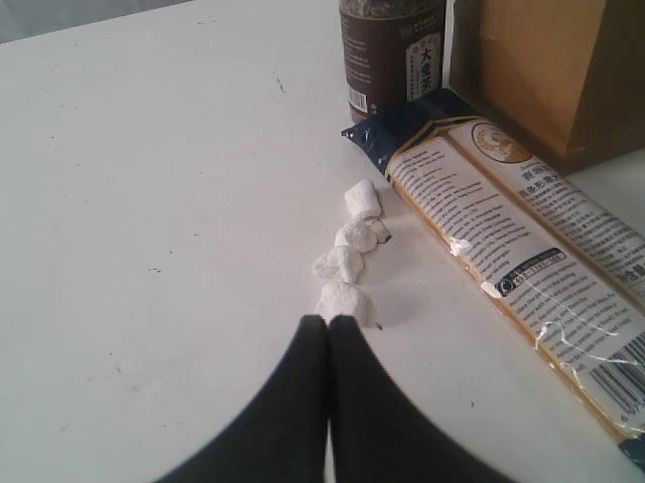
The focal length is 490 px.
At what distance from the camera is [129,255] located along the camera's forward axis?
1.089 feet

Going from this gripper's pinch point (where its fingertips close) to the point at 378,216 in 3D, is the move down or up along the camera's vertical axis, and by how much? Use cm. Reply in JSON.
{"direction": "up", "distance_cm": 3.3}

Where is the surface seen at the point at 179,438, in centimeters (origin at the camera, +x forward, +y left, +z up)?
(24.2, 6.9, -10.6)

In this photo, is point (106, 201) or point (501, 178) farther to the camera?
point (106, 201)

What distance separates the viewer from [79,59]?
0.559 meters

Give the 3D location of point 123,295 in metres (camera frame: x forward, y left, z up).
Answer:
(0.309, 0.123, -0.047)

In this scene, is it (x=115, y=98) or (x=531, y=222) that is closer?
(x=531, y=222)

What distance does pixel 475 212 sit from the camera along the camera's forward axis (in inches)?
11.12

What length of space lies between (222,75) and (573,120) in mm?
323

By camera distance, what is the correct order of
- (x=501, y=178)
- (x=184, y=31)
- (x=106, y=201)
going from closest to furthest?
(x=501, y=178), (x=106, y=201), (x=184, y=31)

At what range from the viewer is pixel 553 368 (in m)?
0.234

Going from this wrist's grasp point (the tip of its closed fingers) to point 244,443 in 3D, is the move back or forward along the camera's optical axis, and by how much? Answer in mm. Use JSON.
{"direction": "back", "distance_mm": 52}

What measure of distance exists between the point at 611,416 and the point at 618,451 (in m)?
0.020

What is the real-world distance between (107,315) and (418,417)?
0.267 meters

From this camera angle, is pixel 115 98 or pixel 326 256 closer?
pixel 326 256

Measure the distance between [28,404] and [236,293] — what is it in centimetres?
12.1

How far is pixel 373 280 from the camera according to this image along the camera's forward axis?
0.964 feet

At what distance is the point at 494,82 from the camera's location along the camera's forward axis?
0.366 meters

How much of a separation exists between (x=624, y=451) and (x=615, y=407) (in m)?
0.017

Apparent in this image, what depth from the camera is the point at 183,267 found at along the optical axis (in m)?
0.318

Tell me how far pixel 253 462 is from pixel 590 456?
0.209 m

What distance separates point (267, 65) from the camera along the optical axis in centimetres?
49.4

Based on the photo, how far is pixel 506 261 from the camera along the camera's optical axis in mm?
261

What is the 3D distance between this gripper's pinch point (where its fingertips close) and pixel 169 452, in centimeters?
16.1

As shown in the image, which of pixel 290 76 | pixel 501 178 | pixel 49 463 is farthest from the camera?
pixel 290 76

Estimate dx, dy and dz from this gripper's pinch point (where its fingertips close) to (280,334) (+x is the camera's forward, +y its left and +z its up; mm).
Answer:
(156, 25, -32)

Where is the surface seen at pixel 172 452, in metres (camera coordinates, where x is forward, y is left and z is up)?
(0.238, 0.071, -0.111)
